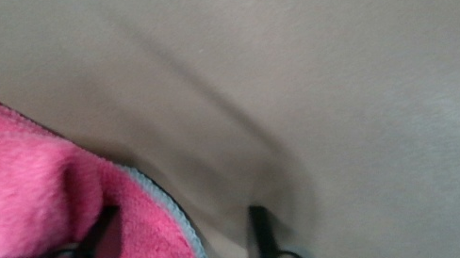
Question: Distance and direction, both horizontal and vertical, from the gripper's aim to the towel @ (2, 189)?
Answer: left 5.3 cm / up 3.6 cm

